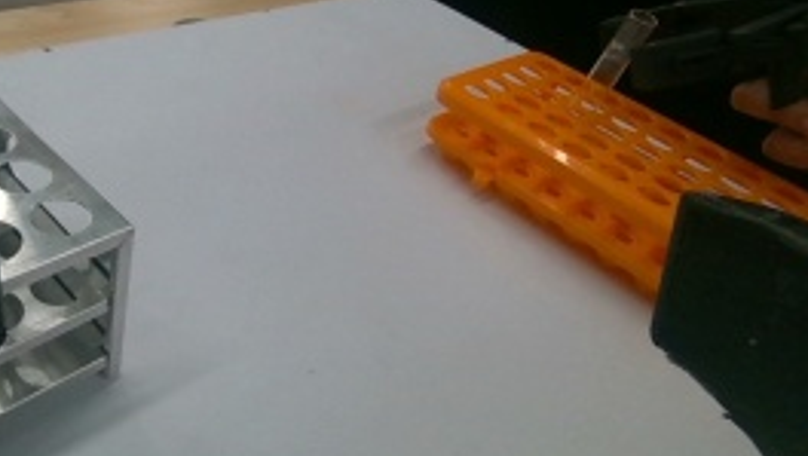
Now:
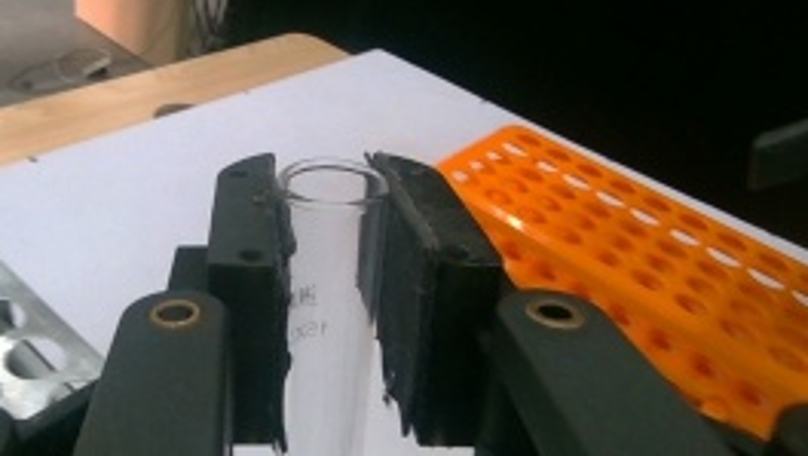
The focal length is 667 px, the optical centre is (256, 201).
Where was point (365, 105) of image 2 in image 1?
[386, 33]
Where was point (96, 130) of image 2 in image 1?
[113, 34]
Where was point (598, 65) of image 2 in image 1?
hidden
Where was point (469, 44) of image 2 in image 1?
[504, 6]
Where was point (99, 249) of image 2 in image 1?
[104, 132]
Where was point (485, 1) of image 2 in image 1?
out of view
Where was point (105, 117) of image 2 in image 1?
[123, 25]
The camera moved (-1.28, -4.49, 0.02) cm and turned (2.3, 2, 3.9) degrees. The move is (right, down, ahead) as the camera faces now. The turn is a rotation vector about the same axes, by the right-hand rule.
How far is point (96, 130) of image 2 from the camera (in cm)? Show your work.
Match in image 1: (113, 34)
Lens distortion: small
With the camera's turn undone = (113, 34) rotated by (-2.3, -2, -3.9) degrees = (80, 72)
Parallax in y = 72 − 130 = -58 px
Pixels from centre = 72 − 201 = -129 px
Depth = (focal length × move down − pixels from centre × move ahead) ÷ parallax = (667 × (-4.49) − (-129) × 0.02) ÷ (-58) = (-2994.83 − (-2.58)) ÷ (-58) = -2992.25 ÷ (-58) = 51.6 cm
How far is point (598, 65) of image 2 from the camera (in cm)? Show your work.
Match in image 1: hidden, so can't triangulate
Depth by eye ≈ 110.9 cm
